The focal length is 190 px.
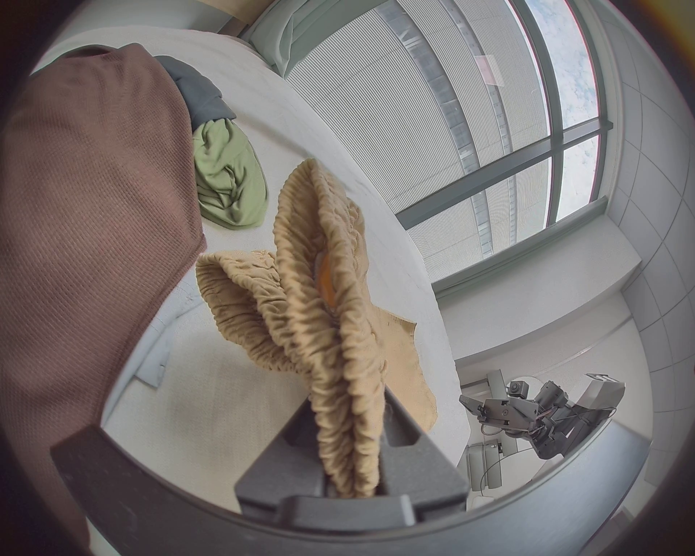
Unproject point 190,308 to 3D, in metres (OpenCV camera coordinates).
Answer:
(-0.117, 0.022, 0.114)

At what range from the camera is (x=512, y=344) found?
5.076ft

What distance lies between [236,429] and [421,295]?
861 millimetres

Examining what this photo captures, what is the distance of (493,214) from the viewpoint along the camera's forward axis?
54.79 inches

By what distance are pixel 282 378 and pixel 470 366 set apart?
275.3 cm

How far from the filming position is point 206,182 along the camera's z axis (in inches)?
5.34

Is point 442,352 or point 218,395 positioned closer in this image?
point 218,395

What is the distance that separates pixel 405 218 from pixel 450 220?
1.409ft

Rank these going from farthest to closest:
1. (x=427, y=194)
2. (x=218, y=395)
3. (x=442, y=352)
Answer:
(x=427, y=194), (x=442, y=352), (x=218, y=395)

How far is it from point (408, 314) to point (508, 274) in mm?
1925

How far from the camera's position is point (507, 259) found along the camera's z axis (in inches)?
61.80

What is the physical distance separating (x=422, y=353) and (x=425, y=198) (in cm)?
128.7

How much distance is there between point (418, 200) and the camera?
1379 millimetres

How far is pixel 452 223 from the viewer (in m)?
1.479

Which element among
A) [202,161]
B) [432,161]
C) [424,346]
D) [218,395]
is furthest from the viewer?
[432,161]

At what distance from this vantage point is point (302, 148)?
382 millimetres

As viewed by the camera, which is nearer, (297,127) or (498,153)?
(297,127)

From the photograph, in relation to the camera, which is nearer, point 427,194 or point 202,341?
point 202,341

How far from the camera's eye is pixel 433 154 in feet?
3.503

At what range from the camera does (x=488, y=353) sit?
168.5 centimetres

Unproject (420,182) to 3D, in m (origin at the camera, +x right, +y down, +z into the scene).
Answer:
(0.542, -0.709, 1.241)

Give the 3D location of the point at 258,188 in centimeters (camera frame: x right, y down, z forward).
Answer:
(-9.8, -10.0, 18.4)

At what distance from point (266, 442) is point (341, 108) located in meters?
1.266
